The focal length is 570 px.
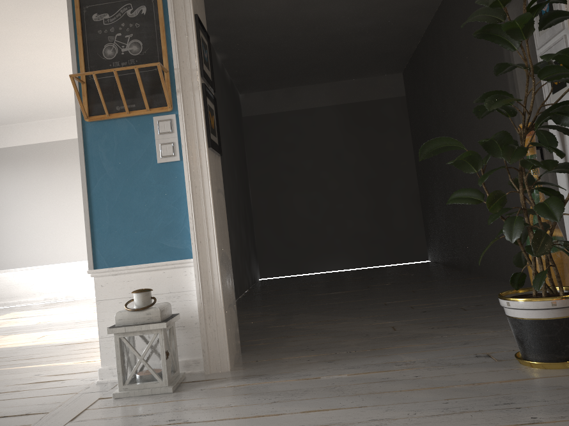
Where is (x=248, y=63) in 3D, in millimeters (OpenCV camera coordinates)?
(-487, -2019, 7524)

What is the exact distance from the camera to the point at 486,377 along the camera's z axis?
93.3 inches

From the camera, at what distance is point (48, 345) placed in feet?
14.9

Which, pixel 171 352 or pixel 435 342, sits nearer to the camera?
pixel 171 352

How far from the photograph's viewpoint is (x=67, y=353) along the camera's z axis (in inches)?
160

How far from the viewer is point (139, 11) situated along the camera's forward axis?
10.1 feet

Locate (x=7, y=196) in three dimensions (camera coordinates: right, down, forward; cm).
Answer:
(-459, -27, 928)

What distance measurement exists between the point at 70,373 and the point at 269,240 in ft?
19.0

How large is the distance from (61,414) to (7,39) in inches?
182

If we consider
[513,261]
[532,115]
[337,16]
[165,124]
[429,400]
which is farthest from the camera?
[337,16]

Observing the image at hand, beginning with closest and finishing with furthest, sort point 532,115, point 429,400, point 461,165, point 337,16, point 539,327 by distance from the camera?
point 429,400, point 539,327, point 461,165, point 532,115, point 337,16

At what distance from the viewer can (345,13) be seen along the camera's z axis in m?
6.14

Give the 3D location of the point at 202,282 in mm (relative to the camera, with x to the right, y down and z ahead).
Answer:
(-430, 363, 2974)

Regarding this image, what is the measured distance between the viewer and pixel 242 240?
7.41 m

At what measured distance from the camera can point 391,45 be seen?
24.6 feet

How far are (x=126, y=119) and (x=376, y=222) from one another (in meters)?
6.35

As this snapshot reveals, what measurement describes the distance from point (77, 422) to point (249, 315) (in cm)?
268

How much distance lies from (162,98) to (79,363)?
1.81 metres

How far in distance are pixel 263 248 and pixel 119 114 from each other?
20.0ft

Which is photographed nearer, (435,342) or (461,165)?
(461,165)

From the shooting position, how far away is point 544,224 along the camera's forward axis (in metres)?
2.62

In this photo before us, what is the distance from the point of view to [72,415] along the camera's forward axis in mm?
2460

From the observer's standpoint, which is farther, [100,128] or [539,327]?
[100,128]
